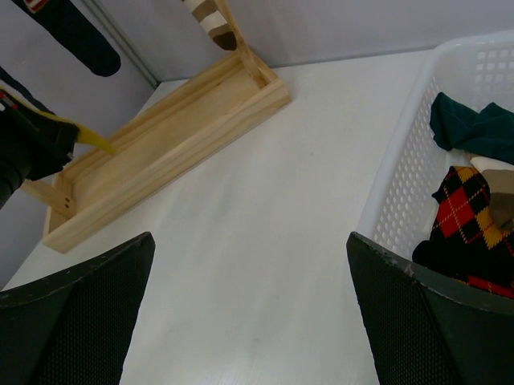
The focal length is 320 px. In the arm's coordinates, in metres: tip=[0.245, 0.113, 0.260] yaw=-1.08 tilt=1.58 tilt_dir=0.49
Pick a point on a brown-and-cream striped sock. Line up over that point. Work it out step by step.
Brown-and-cream striped sock: at (496, 172)
Going straight down, the gripper lands at: (352, 356)
Error right in the picture ≈ 0.186 m
Error up in the picture ≈ 0.141 m
Picture right, in the arm's axes = (cos(yaw), sin(yaw)) = (cos(-1.08), sin(-1.08)) = (0.471, -0.882)
Picture up, in the arm's axes = (-sin(yaw), cos(yaw)) = (0.882, 0.471)
Move = error right × picture right + error up × picture up = 0.186 × (0.471, -0.882) + 0.141 × (0.882, 0.471) = (0.212, -0.098) m
Goal = tip + move = (0.245, 0.113) + (0.212, -0.098) = (0.457, 0.015) m
Length of the move = √(0.212² + (-0.098)²) = 0.234 m
Lined up to begin with (within 0.02 m)? 0.234 ≥ 0.02, so no
